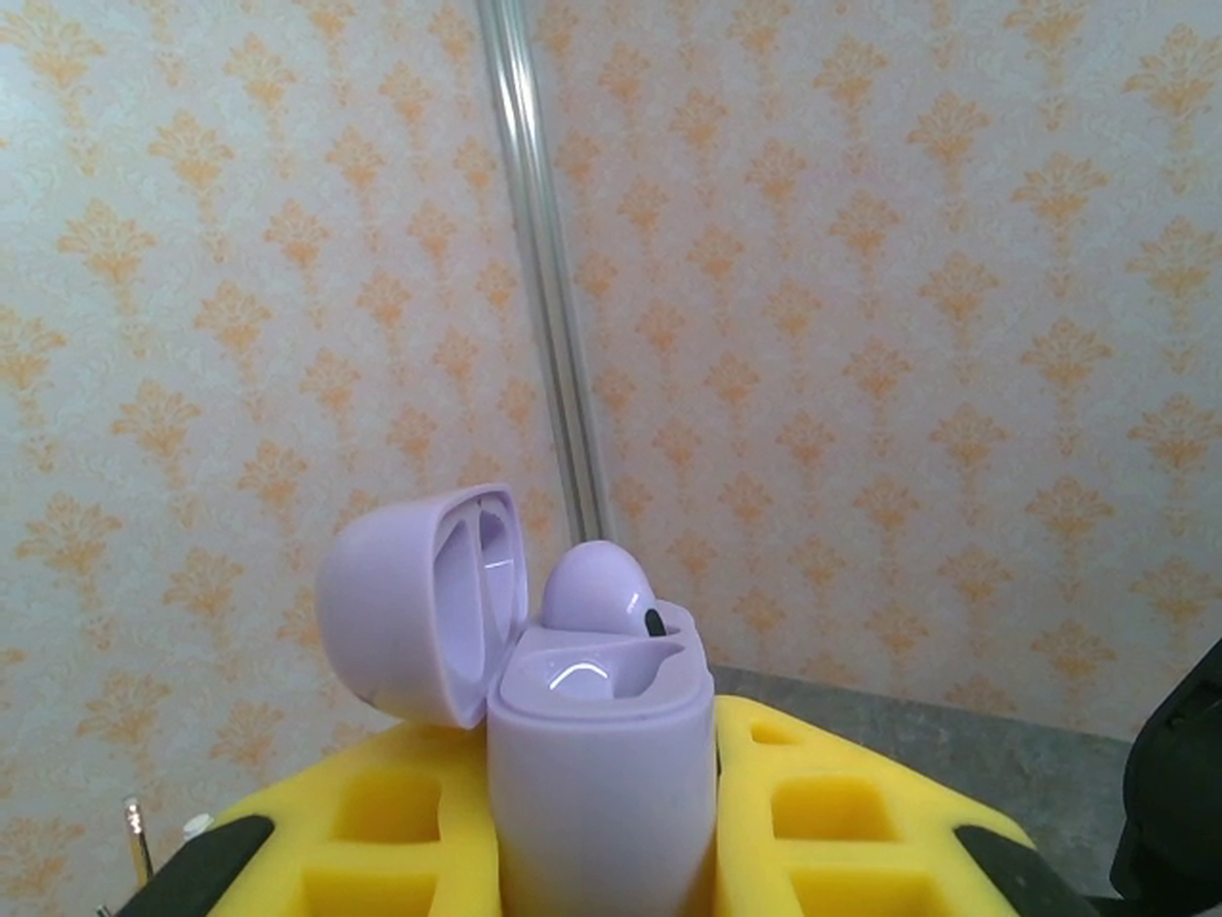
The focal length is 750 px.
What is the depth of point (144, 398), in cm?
51.8
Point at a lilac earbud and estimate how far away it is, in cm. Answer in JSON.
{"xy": [596, 591], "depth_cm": 8.2}
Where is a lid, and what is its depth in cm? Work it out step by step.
Position in the image: (422, 581)
Opposite edges: (411, 503), (437, 723)
Size in the image = sqrt((437 - 411)**2 + (723 - 503)**2) = 222 px
Physical size ~ 1.9 cm
Depth = focal length * physical size / size in the image = 750 * 1.9 / 222 = 6.4 cm
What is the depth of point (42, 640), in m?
0.471
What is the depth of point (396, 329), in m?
0.685
